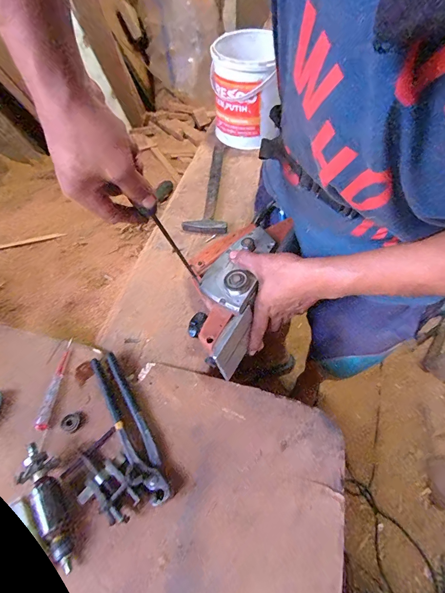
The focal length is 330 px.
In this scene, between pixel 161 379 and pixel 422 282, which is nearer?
pixel 422 282

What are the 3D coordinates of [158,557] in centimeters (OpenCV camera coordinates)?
(-7.0, 28.8, 36.2)

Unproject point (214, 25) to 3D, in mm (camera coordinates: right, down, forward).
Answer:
(-38, -1365, 1648)

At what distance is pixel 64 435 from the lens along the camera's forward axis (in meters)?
0.439

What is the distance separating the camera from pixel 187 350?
517mm

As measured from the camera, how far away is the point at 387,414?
1232 millimetres

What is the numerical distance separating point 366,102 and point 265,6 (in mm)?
2250

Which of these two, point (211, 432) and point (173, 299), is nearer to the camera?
point (211, 432)

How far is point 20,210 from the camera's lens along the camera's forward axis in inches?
36.83

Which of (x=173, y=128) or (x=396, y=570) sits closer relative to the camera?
(x=396, y=570)

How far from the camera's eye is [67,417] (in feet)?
1.483

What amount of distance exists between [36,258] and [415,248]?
0.789 meters

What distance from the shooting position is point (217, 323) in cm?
45.2

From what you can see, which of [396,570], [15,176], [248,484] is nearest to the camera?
[248,484]

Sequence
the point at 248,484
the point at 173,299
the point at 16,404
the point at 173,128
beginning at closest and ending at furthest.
the point at 248,484 → the point at 16,404 → the point at 173,299 → the point at 173,128

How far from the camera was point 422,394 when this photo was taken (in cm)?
121.8

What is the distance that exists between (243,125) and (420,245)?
0.582m

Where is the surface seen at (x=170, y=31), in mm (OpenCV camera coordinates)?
(-245, -1247, 1544)

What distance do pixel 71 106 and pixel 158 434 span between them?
382 mm

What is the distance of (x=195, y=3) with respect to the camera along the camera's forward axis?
154.4 centimetres

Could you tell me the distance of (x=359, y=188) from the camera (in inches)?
11.20

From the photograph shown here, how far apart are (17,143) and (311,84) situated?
1221 millimetres

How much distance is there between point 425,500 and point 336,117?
45.88 inches
